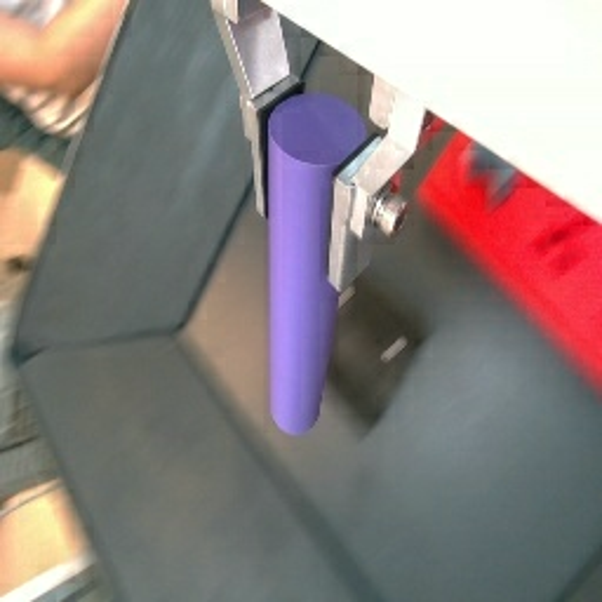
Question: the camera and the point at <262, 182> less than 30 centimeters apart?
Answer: yes

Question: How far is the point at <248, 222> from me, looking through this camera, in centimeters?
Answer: approx. 52.7 centimeters

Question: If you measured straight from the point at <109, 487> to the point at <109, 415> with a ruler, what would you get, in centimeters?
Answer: approx. 7.6 centimeters

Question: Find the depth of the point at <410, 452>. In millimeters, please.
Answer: approx. 414 millimeters

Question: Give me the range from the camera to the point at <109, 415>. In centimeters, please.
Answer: approx. 49.8 centimeters

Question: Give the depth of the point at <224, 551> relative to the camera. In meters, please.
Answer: approx. 0.429 meters

